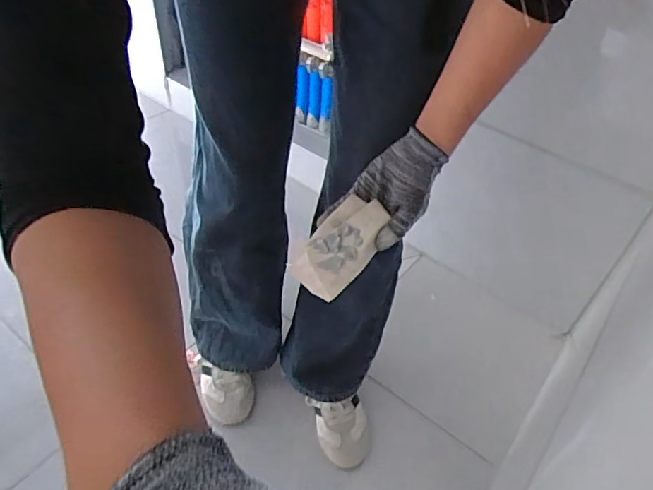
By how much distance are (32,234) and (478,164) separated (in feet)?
3.40

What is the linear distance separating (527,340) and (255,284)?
2.144ft

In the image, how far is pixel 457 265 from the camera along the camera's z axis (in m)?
1.16

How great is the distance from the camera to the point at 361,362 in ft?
2.79

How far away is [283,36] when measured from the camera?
1.837 feet

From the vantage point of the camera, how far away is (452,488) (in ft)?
2.73

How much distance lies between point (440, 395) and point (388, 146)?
719 mm

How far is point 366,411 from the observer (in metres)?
0.89

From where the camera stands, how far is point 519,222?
43.12 inches

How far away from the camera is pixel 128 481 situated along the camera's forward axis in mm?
137

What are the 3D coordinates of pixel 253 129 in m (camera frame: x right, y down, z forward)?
(-0.084, -0.134, 0.570)

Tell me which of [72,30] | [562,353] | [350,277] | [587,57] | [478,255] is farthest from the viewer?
[478,255]

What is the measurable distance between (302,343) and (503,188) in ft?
2.06

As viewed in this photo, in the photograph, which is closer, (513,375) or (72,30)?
(72,30)

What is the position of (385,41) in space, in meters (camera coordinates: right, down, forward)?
(0.064, -0.219, 0.522)

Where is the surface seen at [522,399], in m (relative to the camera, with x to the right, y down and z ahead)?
(0.416, 0.329, 1.025)

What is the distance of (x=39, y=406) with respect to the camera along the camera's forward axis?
107.2 cm

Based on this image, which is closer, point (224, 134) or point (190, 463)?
point (190, 463)

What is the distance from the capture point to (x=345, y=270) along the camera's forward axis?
535 millimetres

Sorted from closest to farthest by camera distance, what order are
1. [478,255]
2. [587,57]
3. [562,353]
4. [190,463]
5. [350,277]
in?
[190,463]
[350,277]
[587,57]
[562,353]
[478,255]

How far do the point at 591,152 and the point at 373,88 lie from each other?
1.606 feet

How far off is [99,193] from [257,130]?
300 millimetres

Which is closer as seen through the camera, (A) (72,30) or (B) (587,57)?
(A) (72,30)
